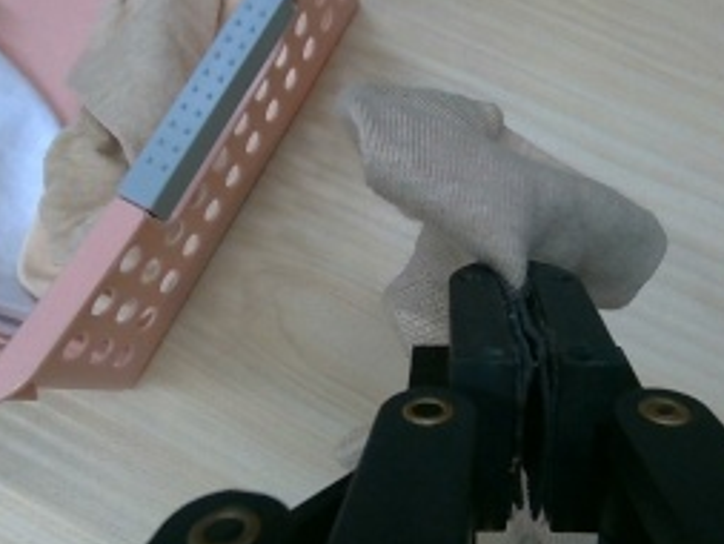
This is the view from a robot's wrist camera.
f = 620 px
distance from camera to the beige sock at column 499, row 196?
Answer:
Approx. 4.4 in.
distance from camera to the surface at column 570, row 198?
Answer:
Approx. 5.1 in.
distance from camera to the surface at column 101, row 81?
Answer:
Approx. 9.1 in.
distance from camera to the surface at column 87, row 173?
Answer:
Approx. 9.6 in.
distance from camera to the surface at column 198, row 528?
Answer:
Approx. 2.4 in.
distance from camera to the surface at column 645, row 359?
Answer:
Approx. 8.9 in.
